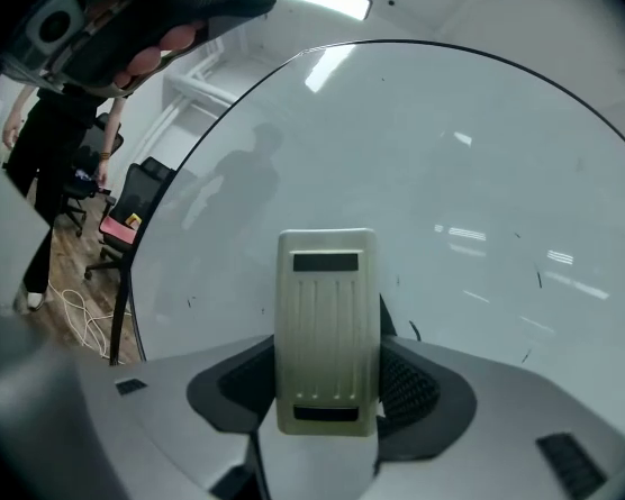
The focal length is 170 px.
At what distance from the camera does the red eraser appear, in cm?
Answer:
I can't find the red eraser in this picture.
Is pixel x=404, y=311 nearer to the camera than pixel x=275, y=130, or the other way round?
Answer:
The closer one is pixel x=404, y=311.
Can you measure the pale ribbed eraser at x=324, y=330 to pixel x=298, y=297, in cm?
Answer:
The distance is about 2.1 centimetres.
